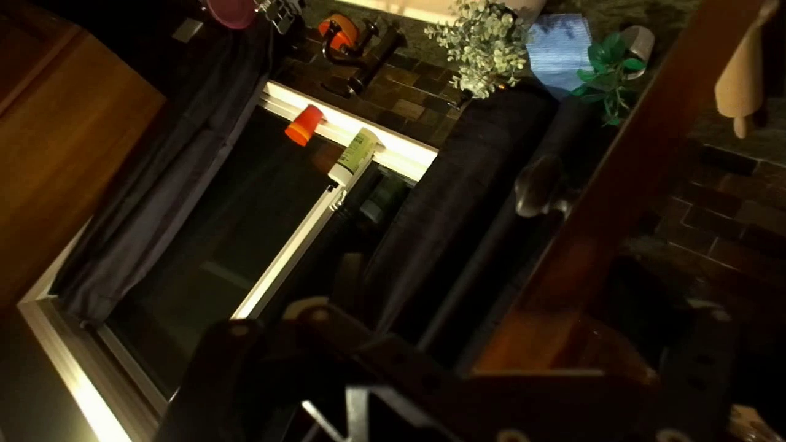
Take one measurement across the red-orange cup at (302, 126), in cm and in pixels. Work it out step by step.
Physical size: about 13.5 cm
Edge pixels: (293, 141), (316, 107)
Size in the image = sqrt((316 - 293)^2 + (141 - 107)^2) = 41 px
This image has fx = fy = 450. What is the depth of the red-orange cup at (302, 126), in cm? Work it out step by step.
Depth = focal length * physical size / size in the image = 450 * 13.5 / 41 = 148.2 cm
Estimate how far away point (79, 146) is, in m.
1.54
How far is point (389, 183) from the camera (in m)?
1.47
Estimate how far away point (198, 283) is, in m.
1.50
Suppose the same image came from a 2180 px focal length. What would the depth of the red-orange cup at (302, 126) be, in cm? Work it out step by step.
Depth = focal length * physical size / size in the image = 2180 * 13.5 / 41 = 717.8 cm
